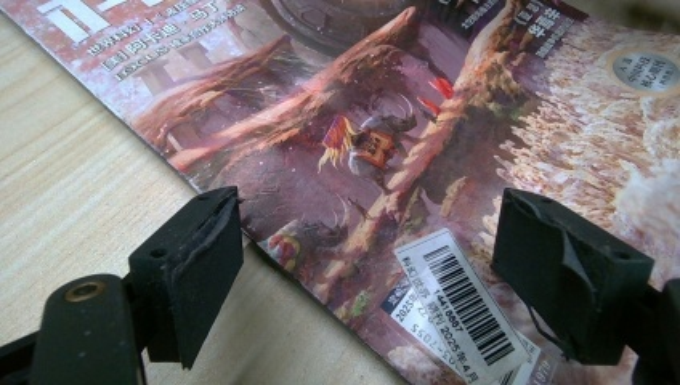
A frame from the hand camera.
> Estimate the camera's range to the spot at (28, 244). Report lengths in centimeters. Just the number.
10.0
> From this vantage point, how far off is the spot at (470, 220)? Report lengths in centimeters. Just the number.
11.0
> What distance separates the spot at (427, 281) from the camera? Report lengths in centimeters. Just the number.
10.0
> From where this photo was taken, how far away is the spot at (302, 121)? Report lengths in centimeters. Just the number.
12.3
